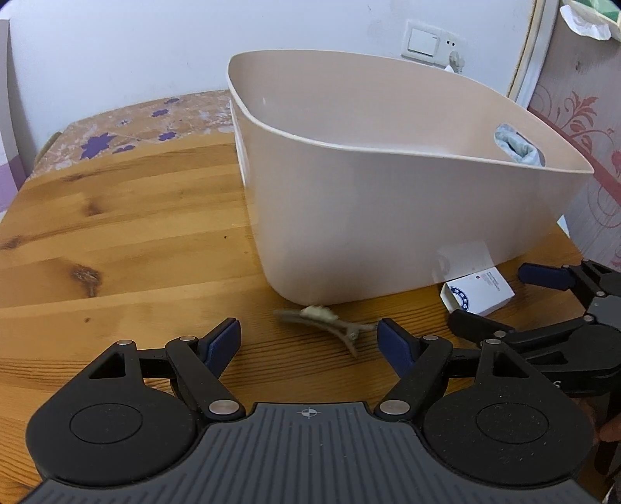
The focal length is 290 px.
Along the camera's viewing axis, the spot at pixel <144, 262> is 19.4 cm out.
The spot at pixel <497, 146> has a depth from the camera of 27.3 cm.
The distance between the lens and the spot at pixel <351, 335> is 17.2 cm.
